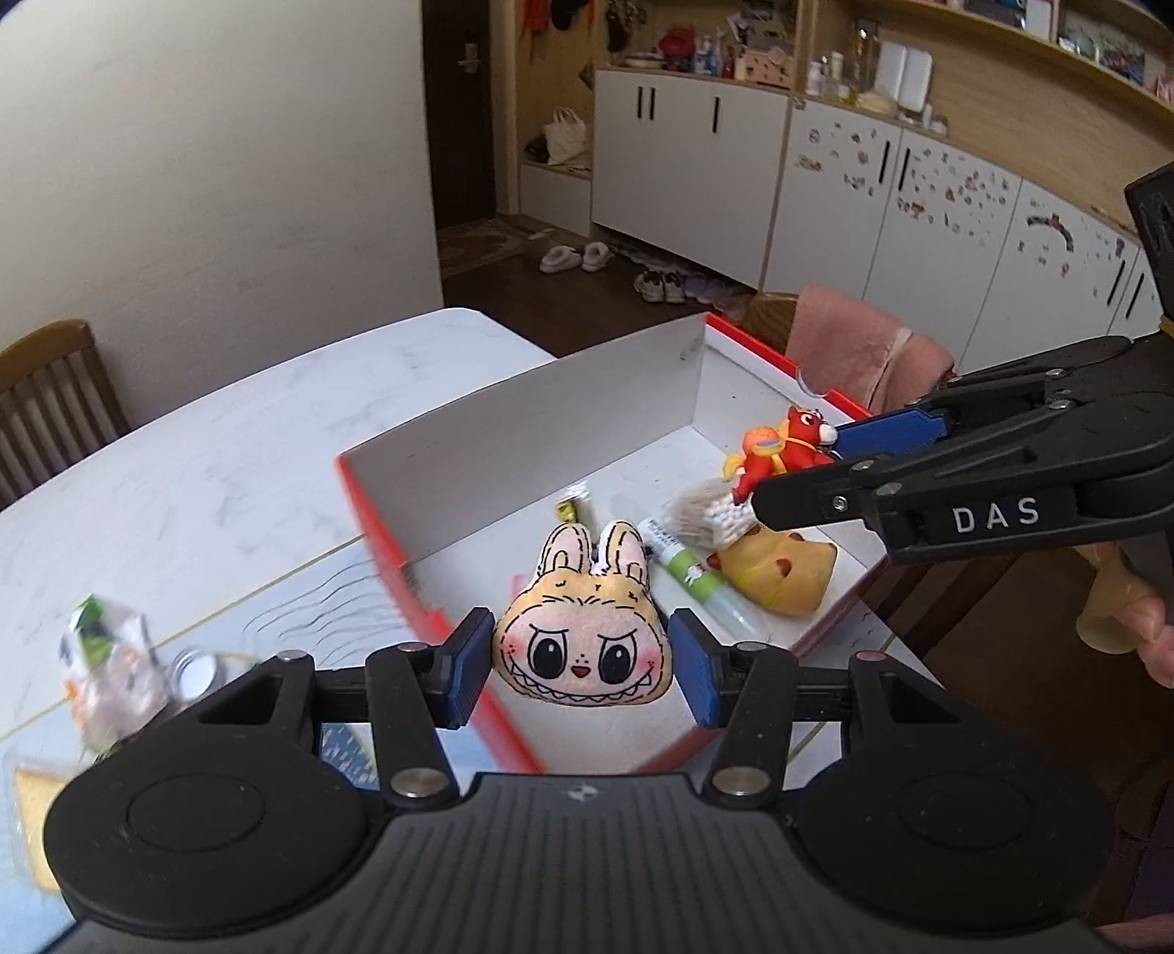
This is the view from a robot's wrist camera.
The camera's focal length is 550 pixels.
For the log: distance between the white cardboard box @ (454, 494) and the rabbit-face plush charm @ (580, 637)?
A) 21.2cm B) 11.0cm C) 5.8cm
A) 21.2cm
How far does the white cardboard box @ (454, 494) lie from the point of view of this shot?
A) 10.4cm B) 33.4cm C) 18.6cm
B) 33.4cm
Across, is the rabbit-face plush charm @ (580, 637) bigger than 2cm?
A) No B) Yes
B) Yes
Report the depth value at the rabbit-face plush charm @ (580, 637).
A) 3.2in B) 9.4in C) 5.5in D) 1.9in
C) 5.5in
